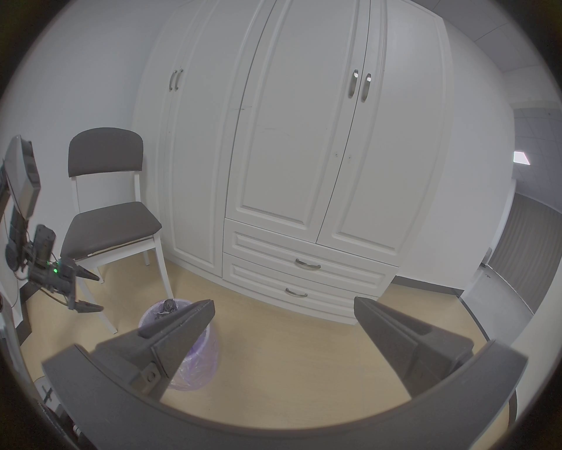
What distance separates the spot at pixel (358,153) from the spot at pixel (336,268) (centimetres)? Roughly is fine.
Roughly 45 centimetres.

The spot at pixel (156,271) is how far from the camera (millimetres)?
The camera is 753 millimetres from the spot at pixel (156,271).

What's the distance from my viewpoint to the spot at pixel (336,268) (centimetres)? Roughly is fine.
60 centimetres or so.

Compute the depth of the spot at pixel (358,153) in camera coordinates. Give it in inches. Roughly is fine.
17 inches from the camera.

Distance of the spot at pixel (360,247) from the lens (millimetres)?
Roughly 554 millimetres.

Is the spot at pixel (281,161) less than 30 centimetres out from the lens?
No.

